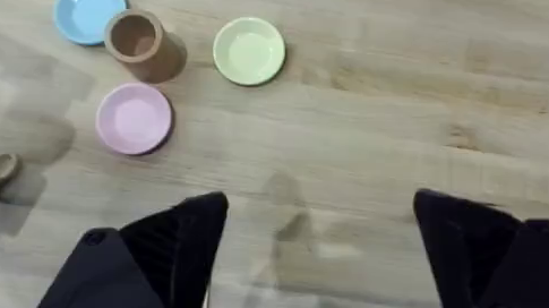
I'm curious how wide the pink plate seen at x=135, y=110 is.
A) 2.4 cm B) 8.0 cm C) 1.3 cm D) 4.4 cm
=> B)
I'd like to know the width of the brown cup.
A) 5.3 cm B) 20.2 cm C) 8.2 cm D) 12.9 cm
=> A)
